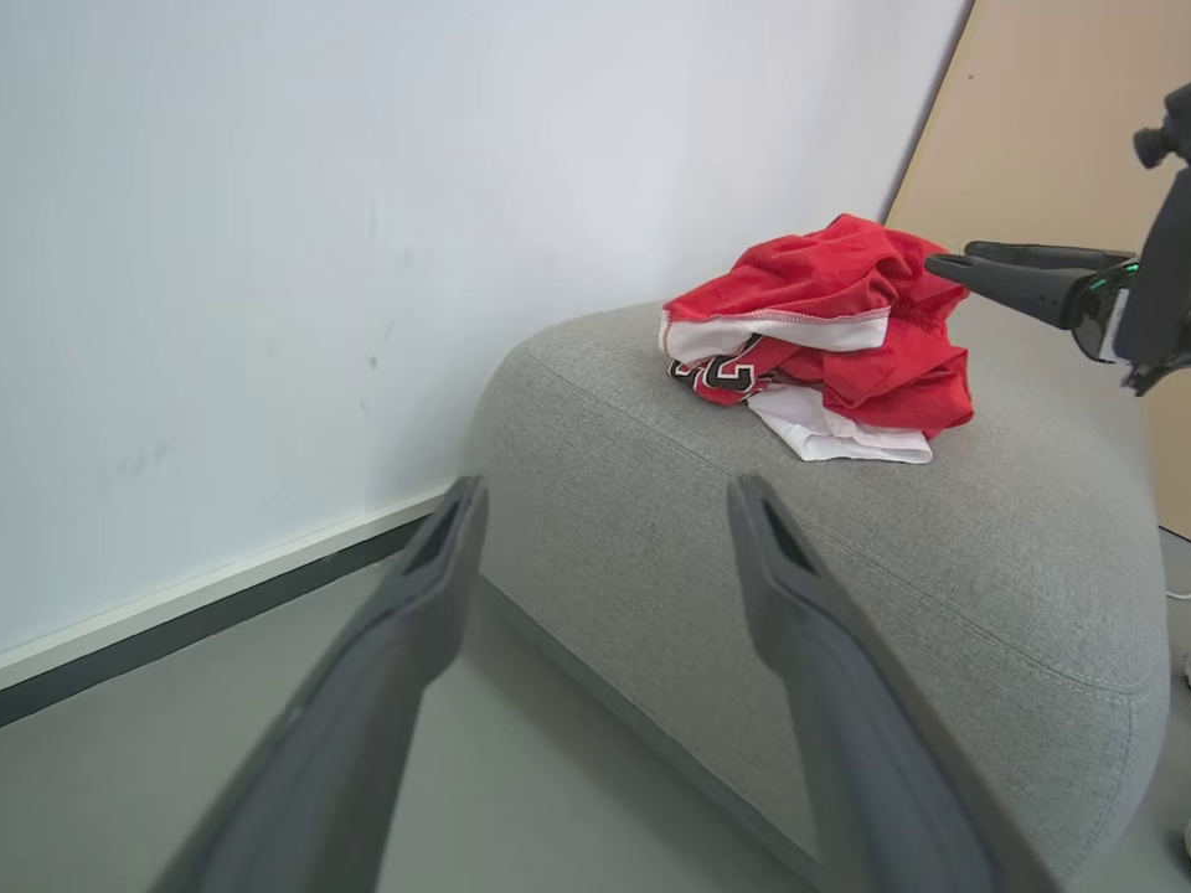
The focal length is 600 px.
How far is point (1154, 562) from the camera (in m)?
0.429
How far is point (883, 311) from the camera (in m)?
0.390
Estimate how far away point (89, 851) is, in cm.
39.2
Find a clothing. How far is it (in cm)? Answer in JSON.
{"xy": [826, 311], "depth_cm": 37.5}
